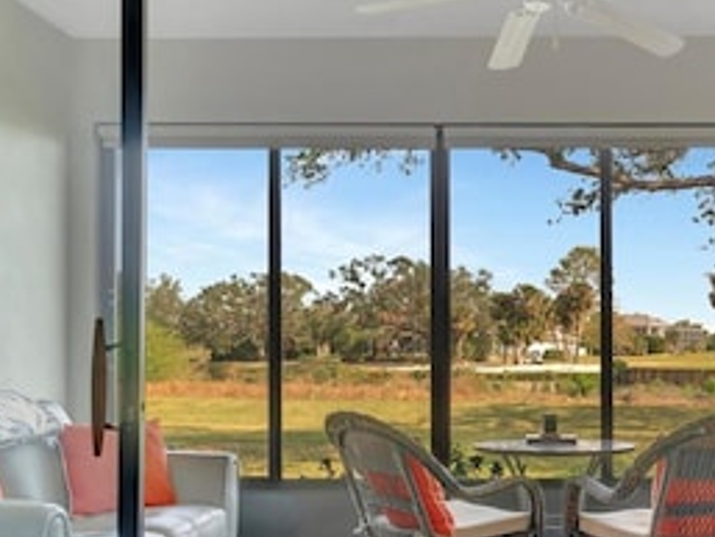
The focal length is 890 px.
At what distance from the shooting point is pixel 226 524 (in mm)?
3991

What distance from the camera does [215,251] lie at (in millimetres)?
4960

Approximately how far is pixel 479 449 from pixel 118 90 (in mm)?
2388

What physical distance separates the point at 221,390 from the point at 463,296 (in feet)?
4.49

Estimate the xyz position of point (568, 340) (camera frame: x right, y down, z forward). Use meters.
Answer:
(1.15, 0.39, 4.69)

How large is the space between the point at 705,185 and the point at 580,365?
1183mm

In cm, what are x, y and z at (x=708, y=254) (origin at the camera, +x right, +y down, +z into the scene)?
(187, -8, 449)

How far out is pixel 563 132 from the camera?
4.54m

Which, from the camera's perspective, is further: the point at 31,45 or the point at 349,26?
the point at 349,26

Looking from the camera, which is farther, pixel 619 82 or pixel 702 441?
pixel 619 82

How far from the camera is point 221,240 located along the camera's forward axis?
497 centimetres

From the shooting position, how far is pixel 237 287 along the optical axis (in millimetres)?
4935

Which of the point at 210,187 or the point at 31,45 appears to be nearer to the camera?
the point at 31,45

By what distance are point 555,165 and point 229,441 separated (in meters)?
2.25

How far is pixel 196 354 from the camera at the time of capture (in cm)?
497

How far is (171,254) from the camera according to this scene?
5.00 metres

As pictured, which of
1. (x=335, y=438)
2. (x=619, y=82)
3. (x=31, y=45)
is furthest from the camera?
(x=619, y=82)

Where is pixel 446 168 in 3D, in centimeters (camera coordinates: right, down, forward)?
(49, -52, 472)

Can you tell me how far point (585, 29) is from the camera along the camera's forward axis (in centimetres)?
444

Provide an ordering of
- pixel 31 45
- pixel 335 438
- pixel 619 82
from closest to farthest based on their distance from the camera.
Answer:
pixel 31 45, pixel 335 438, pixel 619 82

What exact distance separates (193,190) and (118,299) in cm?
276

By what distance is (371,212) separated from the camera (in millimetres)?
4807

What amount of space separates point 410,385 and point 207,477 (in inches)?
47.2
